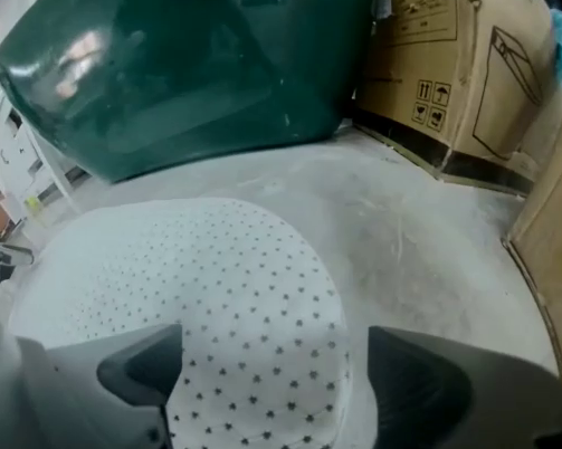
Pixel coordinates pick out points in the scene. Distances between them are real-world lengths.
Measure point <321, 151> to point <121, 302>, straight line.

Approximately 17in.

What's the depth to point <125, 164>?

Approximately 13in.

Is point <386, 263> further away from the camera than point <230, 325>? Answer yes or no.

Yes.

What's the z-distance of point <364, 173> from the camera?

Approximately 11in.

Does the camera see point <321, 151> from a shorter distance than point <255, 304>? Answer yes or no.

No.

depth of point <121, 302>

Approximately 5in.

Could you work out the distance between point <364, 173> and point <386, 263>?

Approximately 8in.

Point <230, 325> from point <255, 304>, distance?

Approximately 1in.

